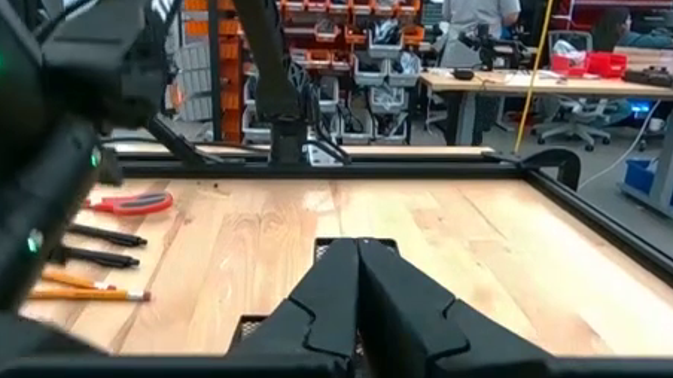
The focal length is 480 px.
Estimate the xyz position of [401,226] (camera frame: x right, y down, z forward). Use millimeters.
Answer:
(76, 45, 580)

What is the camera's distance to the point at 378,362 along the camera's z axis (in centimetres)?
8.3

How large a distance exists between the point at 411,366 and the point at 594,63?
9.768 ft

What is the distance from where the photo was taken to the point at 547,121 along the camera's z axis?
3848mm

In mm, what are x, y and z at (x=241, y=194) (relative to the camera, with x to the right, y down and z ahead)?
(-132, 7, 657)

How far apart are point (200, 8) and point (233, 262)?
2.325 metres

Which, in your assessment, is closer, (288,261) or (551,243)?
(288,261)

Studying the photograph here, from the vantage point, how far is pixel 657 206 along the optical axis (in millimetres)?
2791

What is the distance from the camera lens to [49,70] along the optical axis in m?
0.247

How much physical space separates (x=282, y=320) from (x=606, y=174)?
12.443ft

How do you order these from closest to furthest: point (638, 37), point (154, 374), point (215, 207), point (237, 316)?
point (154, 374) < point (237, 316) < point (215, 207) < point (638, 37)

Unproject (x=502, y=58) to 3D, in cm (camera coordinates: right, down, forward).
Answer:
(95.5, -75.5, 280.7)

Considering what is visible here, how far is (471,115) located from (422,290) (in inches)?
109.87

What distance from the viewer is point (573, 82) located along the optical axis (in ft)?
7.786

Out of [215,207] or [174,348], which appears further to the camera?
[215,207]

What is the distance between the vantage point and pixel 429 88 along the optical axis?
2.287 meters

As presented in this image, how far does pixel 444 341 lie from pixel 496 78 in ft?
8.491

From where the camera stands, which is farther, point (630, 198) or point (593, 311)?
point (630, 198)

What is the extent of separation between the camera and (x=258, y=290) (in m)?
0.437

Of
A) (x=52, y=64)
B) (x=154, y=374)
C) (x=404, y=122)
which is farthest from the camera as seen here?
(x=404, y=122)

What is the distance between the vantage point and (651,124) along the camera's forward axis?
4077 mm

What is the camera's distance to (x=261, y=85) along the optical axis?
25.21 inches

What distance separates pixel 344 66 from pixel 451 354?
229.7 centimetres
